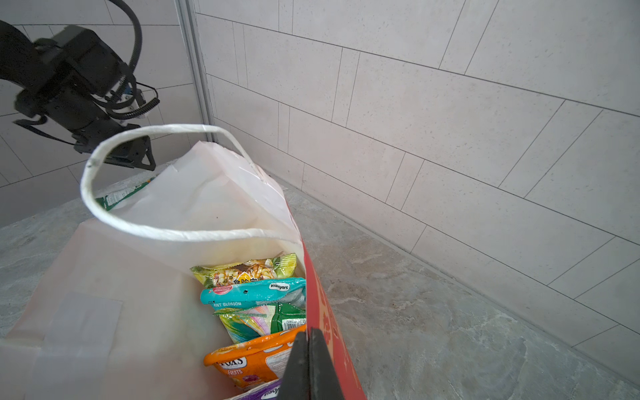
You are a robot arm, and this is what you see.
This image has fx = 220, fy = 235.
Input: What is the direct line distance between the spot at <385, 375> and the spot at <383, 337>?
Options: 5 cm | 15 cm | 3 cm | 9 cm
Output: 5 cm
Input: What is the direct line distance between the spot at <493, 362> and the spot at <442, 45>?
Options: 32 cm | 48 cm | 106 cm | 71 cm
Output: 48 cm
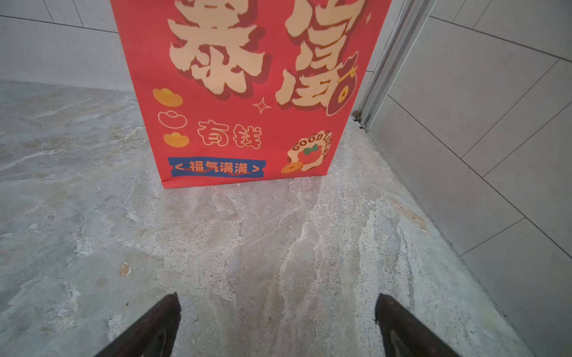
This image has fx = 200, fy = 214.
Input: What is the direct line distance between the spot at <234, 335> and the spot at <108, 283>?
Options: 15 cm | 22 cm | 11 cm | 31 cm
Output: 11 cm
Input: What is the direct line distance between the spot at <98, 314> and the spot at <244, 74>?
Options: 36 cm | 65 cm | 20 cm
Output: 20 cm
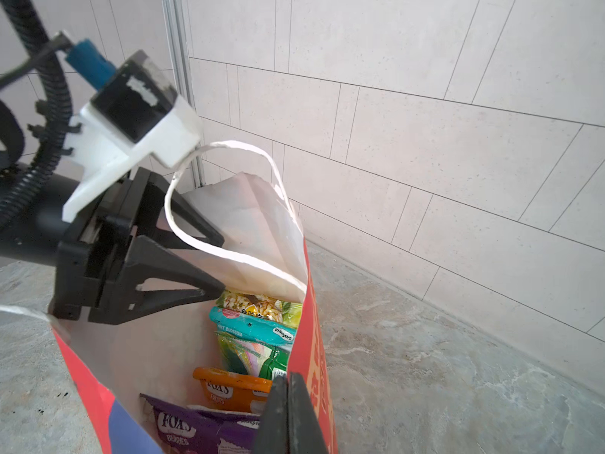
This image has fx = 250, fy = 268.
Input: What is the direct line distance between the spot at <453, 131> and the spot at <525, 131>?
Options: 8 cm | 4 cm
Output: 8 cm
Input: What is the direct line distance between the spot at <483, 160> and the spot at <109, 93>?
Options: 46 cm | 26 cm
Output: 46 cm
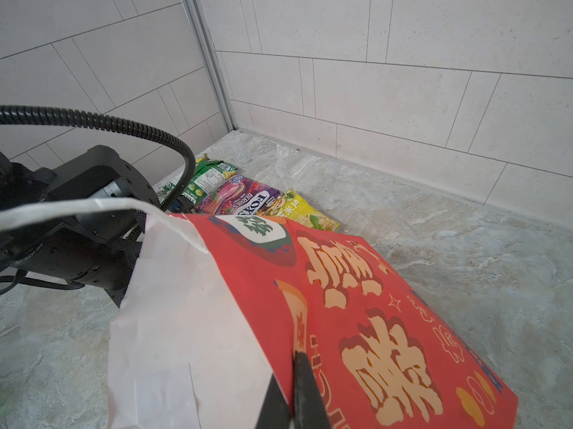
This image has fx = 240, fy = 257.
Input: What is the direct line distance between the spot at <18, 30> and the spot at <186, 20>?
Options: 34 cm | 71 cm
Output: 34 cm
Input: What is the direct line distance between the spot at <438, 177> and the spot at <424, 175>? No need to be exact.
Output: 3 cm
